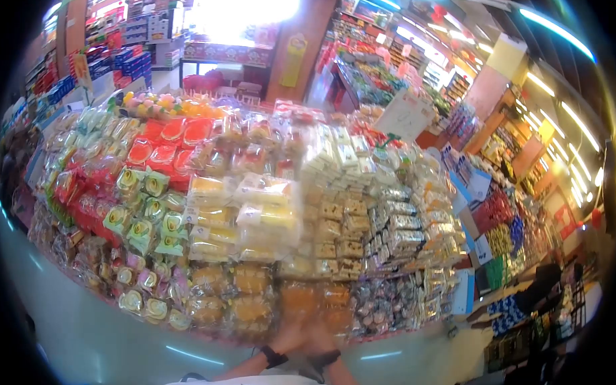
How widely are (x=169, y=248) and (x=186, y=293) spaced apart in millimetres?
144

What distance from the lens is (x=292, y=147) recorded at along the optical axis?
0.716 metres

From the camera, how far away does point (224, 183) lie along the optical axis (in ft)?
1.832

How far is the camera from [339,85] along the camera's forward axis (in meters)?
3.380

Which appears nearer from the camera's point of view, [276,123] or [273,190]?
[273,190]

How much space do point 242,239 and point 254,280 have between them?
151 mm

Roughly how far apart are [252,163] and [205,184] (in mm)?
154

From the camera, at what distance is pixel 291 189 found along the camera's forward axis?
57.1cm

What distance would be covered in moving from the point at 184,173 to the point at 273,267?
43.2cm

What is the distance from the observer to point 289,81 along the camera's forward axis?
216.9 centimetres

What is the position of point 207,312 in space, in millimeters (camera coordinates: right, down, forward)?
(-289, 352, 469)

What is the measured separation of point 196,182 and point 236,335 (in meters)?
0.486

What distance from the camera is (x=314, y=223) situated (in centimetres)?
69.1

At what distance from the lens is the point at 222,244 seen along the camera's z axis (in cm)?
54.8

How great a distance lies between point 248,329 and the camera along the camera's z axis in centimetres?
49.8

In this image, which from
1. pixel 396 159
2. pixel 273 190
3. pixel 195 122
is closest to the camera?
pixel 273 190

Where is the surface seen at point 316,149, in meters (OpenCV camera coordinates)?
(0.026, -0.134, 0.628)

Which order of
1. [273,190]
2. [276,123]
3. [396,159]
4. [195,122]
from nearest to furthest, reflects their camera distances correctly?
[273,190], [195,122], [396,159], [276,123]

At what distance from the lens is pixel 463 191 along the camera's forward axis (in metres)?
0.909

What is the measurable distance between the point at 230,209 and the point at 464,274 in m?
1.139

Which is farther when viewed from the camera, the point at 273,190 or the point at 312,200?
the point at 312,200

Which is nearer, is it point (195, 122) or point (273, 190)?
point (273, 190)

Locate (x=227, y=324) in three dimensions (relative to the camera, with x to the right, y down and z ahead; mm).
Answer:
(-241, 399, 489)
